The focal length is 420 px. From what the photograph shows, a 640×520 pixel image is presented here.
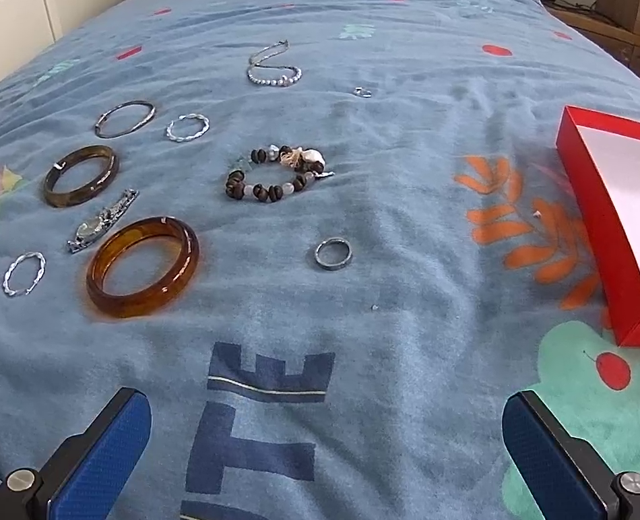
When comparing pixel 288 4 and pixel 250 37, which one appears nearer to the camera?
pixel 250 37

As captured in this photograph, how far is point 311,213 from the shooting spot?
25.2cm

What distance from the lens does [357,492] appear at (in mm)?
150

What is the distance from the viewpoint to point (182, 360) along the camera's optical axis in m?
0.19

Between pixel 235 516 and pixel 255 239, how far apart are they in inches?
6.04

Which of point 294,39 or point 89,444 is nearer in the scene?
point 89,444

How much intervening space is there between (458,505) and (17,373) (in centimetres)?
23.7

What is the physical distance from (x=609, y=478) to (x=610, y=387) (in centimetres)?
12.9

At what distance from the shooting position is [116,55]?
559mm

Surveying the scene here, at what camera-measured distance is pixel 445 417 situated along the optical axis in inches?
6.50

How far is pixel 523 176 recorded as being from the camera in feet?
0.89

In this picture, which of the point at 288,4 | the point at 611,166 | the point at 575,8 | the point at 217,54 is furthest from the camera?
the point at 575,8

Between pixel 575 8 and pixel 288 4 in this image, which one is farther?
pixel 575 8

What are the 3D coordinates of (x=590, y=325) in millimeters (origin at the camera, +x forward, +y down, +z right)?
(188, 34, 145)

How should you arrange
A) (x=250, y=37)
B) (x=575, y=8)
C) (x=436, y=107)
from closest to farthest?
(x=436, y=107), (x=250, y=37), (x=575, y=8)

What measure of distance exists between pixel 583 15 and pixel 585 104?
4.574 ft

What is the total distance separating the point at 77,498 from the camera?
6.3cm

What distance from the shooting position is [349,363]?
188 mm

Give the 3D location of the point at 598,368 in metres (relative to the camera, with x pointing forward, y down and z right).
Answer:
(0.167, 0.053, 0.138)

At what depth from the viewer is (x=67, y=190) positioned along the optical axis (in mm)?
308

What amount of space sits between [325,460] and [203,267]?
0.13 metres

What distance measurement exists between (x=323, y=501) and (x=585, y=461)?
0.12 metres

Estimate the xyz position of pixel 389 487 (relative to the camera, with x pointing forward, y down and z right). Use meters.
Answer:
(0.149, 0.092, 0.028)
